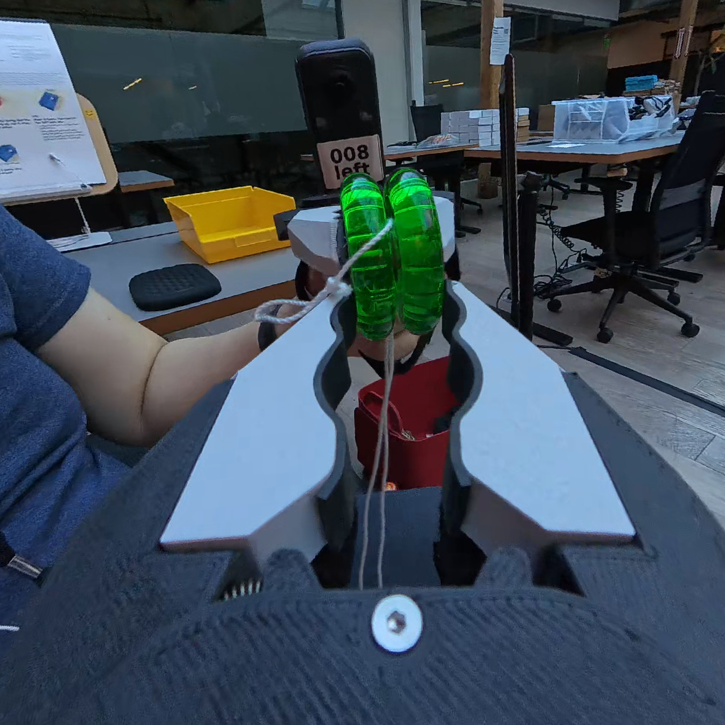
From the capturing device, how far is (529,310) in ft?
6.439

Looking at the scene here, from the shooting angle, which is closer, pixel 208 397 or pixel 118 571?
pixel 118 571

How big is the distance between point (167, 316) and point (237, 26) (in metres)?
4.933

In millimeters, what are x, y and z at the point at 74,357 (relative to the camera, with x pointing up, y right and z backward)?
(8, -246, -402)

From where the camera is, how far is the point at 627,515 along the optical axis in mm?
64

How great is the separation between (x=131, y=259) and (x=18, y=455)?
0.790 meters

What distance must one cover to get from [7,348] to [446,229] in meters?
0.315

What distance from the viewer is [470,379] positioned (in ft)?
0.308

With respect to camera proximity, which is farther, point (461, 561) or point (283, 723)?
point (461, 561)

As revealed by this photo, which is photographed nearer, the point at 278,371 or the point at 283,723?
the point at 283,723

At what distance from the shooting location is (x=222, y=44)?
13.705 ft

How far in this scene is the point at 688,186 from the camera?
1630mm

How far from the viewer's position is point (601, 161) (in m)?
1.366

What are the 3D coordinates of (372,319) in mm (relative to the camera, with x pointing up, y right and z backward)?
(14, 4, -133)

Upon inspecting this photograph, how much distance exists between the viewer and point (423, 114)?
4.093 m

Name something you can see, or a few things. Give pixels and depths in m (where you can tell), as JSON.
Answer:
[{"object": "red container", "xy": [406, 437]}, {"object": "black pole", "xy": [509, 199], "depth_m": 0.532}, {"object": "yellow bin", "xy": [230, 220], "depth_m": 1.119}, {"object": "desk", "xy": [124, 256], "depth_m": 0.988}]

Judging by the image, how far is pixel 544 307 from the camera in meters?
2.274

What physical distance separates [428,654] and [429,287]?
0.093m
